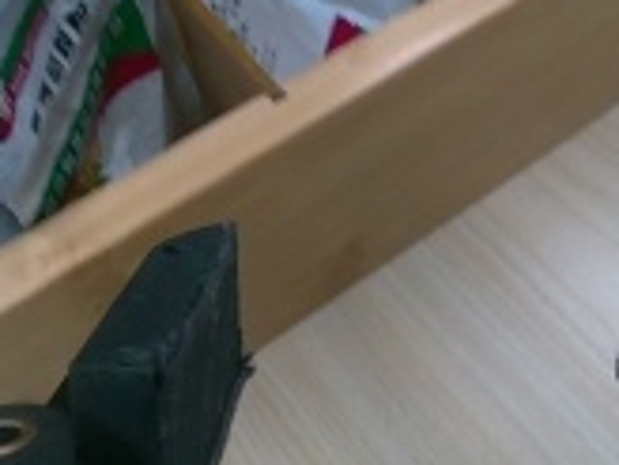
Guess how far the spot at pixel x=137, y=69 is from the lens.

19.2 centimeters

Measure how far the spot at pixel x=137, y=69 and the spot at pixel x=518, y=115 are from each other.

9.6 centimeters

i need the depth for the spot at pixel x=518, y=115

21.1 centimeters

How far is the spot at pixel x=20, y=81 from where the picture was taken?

17.8 centimeters

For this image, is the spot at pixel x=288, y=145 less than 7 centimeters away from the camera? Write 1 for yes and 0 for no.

0

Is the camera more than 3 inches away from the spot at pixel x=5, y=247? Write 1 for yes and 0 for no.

1

